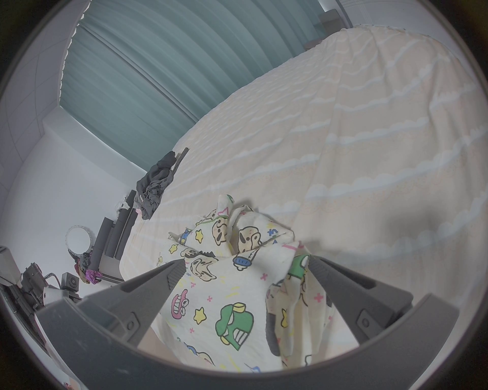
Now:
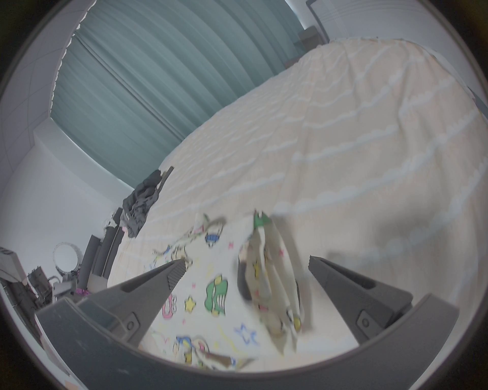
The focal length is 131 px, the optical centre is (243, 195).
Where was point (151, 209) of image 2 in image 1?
[165, 191]
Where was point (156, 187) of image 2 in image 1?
[171, 168]
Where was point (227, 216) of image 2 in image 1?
[253, 198]
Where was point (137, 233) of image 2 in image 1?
[151, 215]
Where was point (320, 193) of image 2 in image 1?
[357, 178]
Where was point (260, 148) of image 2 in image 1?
[287, 128]
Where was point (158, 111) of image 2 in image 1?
[172, 92]
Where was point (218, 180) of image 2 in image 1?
[241, 160]
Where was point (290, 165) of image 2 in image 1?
[323, 147]
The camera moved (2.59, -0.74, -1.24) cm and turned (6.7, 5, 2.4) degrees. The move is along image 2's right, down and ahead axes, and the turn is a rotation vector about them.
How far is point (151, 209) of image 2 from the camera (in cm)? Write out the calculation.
Match in image 1: (165, 191)
Lens distortion: too large to triangulate
Depth by eye ≈ 58.9 cm
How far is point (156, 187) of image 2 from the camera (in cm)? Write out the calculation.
Match in image 1: (171, 168)
Lens distortion: too large to triangulate
Depth by eye ≈ 77.5 cm
